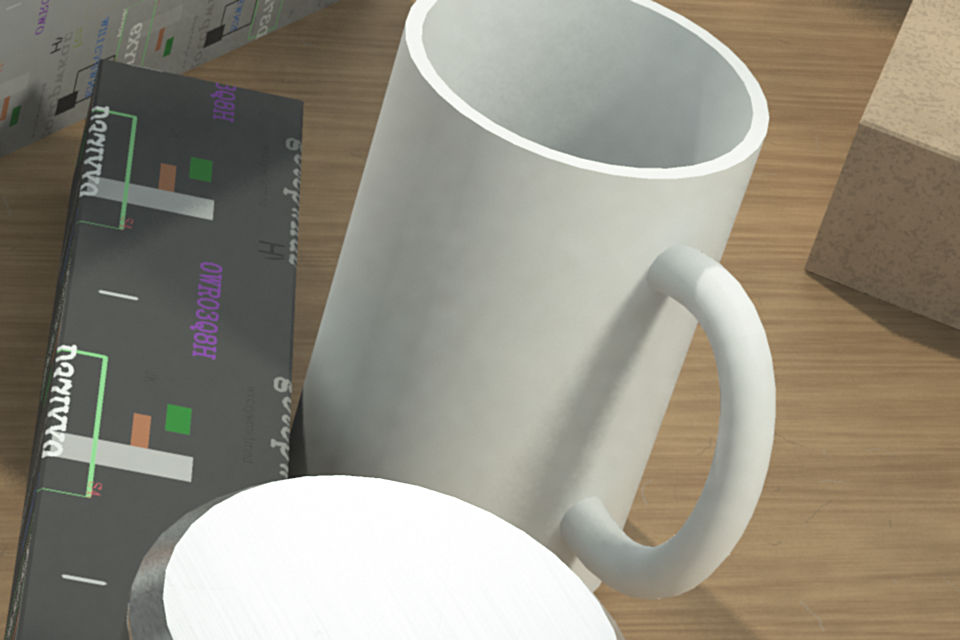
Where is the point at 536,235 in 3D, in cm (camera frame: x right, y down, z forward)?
(1.0, -1.5, 58.6)

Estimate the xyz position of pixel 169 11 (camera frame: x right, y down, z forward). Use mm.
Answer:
(-71, -71, 753)

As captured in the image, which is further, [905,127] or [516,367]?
[905,127]

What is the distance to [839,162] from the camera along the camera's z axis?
0.82 metres

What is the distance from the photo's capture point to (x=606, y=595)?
2.150ft

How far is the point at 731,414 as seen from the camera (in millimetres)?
583

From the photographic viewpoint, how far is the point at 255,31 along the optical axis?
2.598ft

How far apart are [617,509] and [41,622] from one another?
133mm

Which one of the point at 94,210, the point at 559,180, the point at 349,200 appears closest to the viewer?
the point at 559,180

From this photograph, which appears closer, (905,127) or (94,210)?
(94,210)

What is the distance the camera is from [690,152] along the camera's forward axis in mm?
635

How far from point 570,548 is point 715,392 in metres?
0.11

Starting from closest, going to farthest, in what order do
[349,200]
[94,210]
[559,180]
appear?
[559,180] < [94,210] < [349,200]

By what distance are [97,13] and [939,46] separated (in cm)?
20.5

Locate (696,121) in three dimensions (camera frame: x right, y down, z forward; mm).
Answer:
(42, -38, 632)

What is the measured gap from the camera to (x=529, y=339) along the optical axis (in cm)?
59.8

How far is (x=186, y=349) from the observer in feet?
2.06

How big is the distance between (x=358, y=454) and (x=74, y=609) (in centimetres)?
8.4

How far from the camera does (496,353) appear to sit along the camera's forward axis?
0.60 m

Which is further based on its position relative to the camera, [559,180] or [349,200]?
[349,200]

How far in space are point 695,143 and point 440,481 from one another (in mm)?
82

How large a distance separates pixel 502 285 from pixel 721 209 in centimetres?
4.3

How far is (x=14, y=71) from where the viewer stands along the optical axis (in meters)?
0.71
